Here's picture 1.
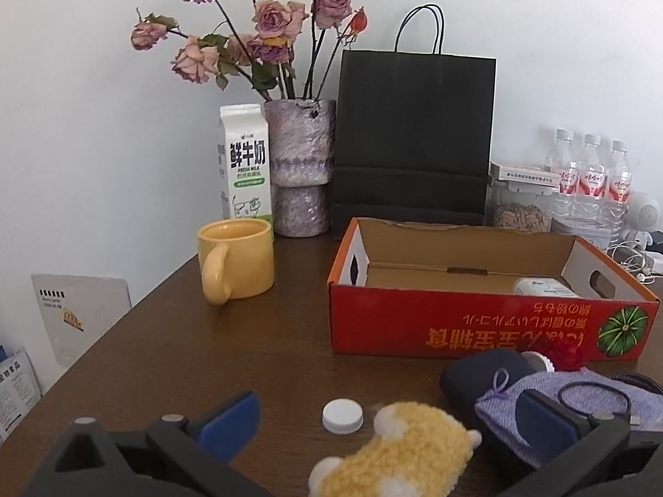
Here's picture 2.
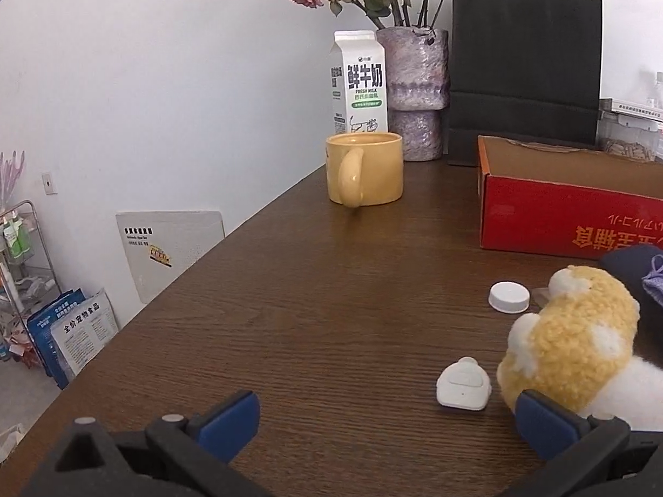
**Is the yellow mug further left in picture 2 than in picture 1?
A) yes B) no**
B) no

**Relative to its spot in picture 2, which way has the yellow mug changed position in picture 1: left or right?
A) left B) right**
A) left

